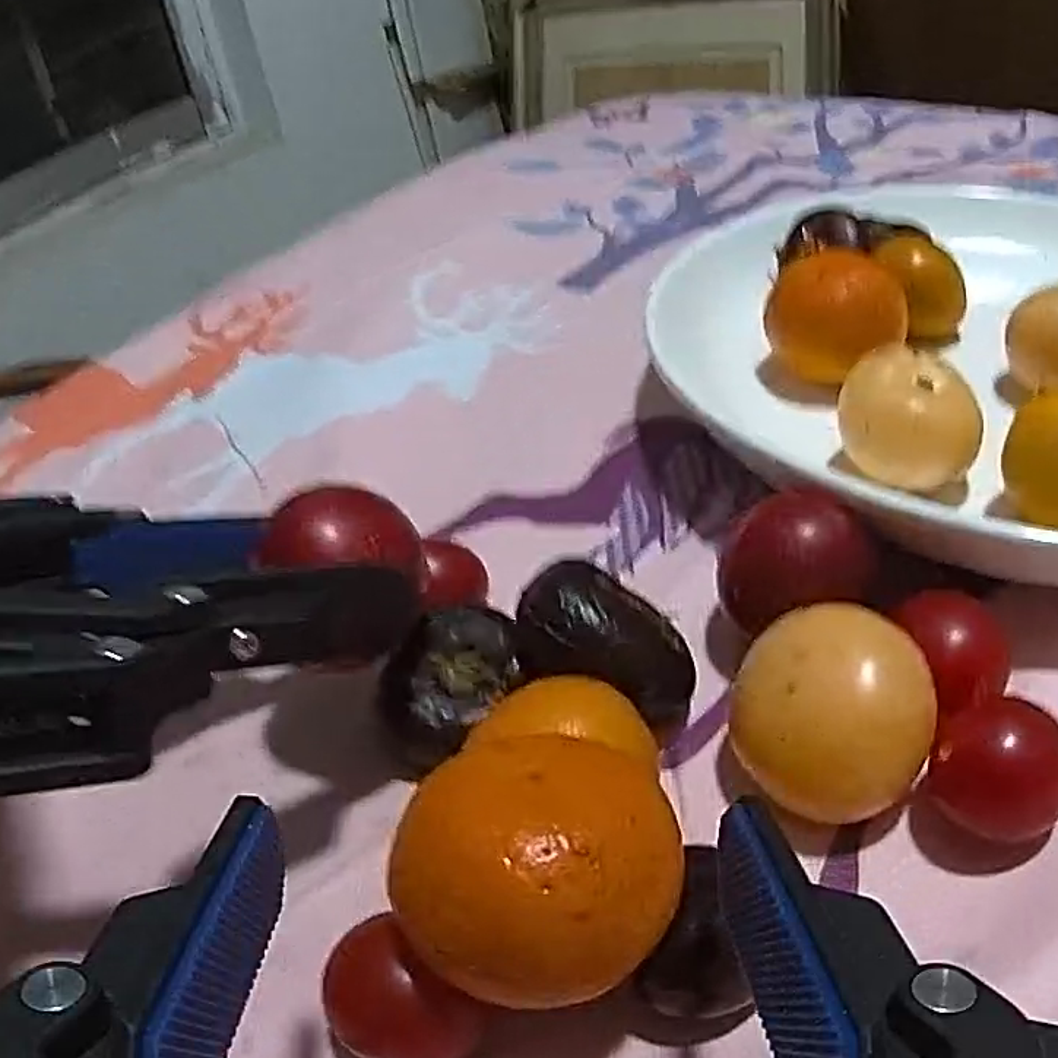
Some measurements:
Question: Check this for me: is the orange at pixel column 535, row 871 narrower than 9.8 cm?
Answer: yep

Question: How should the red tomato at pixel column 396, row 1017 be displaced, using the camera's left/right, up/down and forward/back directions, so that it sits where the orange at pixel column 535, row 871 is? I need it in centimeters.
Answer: right: 2.2 / up: 3.2 / back: 1.8

